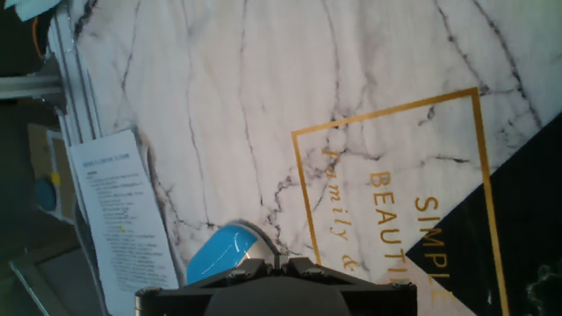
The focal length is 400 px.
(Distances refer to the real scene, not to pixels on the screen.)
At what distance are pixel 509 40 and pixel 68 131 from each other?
0.634m

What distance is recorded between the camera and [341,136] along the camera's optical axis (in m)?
0.371

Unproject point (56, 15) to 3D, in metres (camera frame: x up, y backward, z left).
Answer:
(0.211, -0.605, 0.345)

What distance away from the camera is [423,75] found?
0.317 m

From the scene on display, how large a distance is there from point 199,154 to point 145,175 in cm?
11.4

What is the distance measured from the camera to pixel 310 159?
1.298 feet

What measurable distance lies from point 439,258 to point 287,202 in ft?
0.518

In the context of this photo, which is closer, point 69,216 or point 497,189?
point 497,189

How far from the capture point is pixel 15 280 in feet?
3.715

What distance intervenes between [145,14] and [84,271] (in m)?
0.893

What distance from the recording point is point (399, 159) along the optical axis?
343mm

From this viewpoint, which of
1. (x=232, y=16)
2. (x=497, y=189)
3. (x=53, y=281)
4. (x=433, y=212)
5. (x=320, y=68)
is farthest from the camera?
(x=53, y=281)

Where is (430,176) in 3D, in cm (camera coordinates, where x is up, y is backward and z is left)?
(-1.9, -33.2, -12.2)

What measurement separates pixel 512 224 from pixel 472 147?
65mm

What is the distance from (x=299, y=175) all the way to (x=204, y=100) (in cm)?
14.8

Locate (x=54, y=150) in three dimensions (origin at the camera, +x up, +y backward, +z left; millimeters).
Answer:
(15, -1621, 933)

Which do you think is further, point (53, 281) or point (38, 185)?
point (38, 185)

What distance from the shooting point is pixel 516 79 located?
0.282m

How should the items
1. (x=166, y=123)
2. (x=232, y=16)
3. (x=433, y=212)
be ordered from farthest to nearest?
(x=166, y=123) → (x=232, y=16) → (x=433, y=212)

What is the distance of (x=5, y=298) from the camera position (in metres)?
1.122

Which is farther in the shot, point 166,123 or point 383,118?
point 166,123

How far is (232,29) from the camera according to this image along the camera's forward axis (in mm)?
417

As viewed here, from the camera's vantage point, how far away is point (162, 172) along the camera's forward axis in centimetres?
53.6
